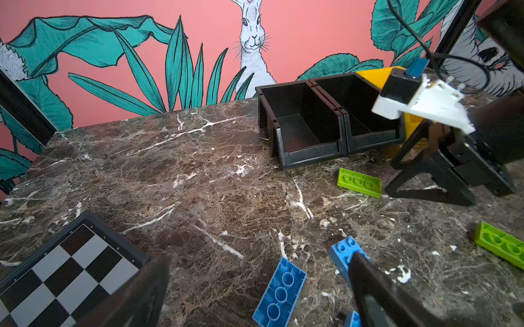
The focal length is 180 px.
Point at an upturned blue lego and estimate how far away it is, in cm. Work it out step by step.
Location: (279, 294)
Endpoints: (266, 289), (295, 303)
Apparent size = √((295 - 266)² + (303 - 289)²) = 32 px
True size ≈ 3.3 cm
Depth = focal length · true size / apparent size = 180 · 3.3 / 32 = 18.6 cm
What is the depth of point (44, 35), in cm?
35.6
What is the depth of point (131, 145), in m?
0.39
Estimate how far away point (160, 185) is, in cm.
32.2
